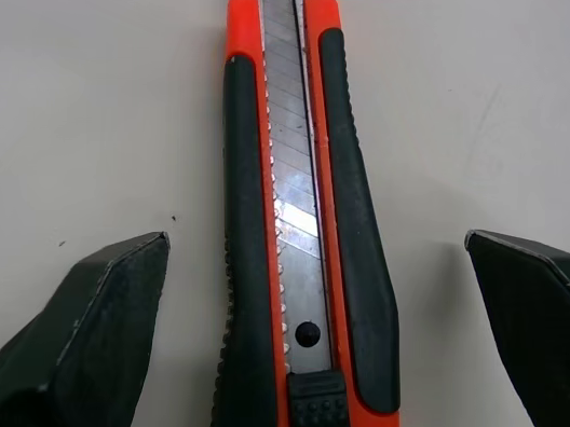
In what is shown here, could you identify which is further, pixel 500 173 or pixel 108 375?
pixel 500 173

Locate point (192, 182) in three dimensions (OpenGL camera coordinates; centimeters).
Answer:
(-2.3, 0.8, -10.9)

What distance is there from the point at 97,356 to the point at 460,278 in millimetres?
84

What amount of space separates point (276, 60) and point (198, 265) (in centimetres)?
5.4

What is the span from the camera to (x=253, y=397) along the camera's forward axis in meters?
0.07

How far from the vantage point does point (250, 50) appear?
0.10 meters

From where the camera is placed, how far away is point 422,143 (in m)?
0.12

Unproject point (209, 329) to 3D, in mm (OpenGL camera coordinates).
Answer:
(-17, -27, -98)

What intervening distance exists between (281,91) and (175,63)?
0.04m

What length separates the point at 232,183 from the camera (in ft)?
0.30

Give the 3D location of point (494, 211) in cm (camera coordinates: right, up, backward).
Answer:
(5.6, 0.0, -11.1)

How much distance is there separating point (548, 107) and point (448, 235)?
50 millimetres

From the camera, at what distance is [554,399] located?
0.07 m

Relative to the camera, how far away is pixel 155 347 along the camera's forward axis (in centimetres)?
9.6

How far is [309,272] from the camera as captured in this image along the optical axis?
8.6cm

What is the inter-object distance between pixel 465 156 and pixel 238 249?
7.1 cm

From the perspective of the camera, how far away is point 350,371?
0.252ft

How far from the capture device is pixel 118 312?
70 mm

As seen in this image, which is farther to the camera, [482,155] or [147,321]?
[482,155]

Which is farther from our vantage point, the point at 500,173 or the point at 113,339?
the point at 500,173
